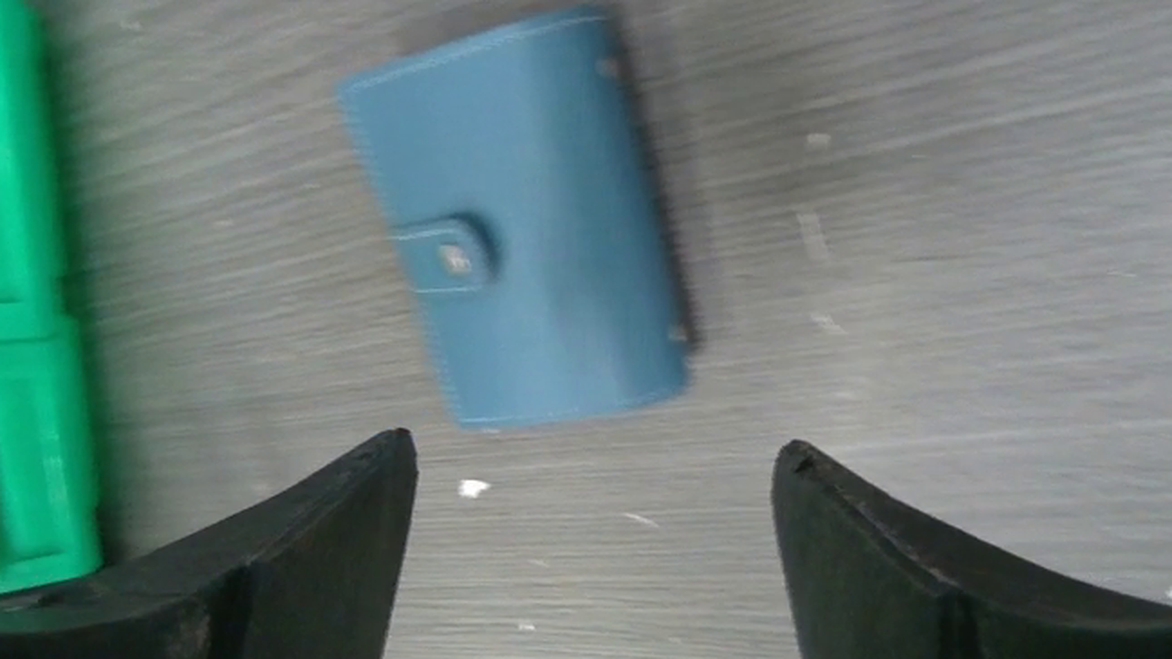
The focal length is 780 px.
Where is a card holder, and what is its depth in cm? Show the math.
Pixel: (528, 221)
Edges: (469, 37), (577, 417)
Apparent size = √((577 - 469)² + (417 - 37)²) = 395 px
Physical size ≈ 10.2 cm
Distance = focal length · physical size / apparent size = 780 · 10.2 / 395 = 20.1 cm
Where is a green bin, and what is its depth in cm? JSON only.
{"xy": [20, 185], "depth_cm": 26.3}
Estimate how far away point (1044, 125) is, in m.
0.18
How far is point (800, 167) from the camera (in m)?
0.21
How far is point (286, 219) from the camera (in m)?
0.27
